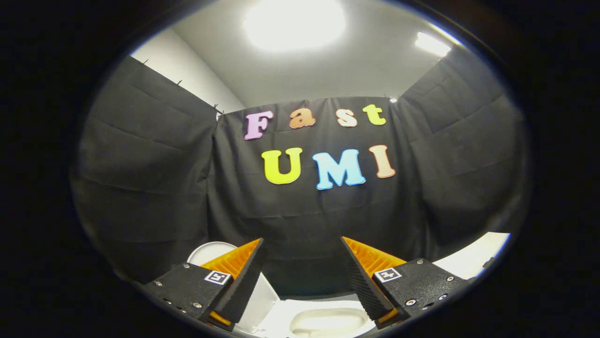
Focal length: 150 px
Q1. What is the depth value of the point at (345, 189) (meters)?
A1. It's about 1.076 m away.

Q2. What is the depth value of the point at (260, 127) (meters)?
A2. It's about 1.283 m away.

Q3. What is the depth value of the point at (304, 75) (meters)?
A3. It's about 2.150 m away.

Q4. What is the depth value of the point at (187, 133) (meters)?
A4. It's about 0.921 m away.

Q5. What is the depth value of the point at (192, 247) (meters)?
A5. It's about 0.731 m away.

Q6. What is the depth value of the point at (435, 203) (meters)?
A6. It's about 0.754 m away.

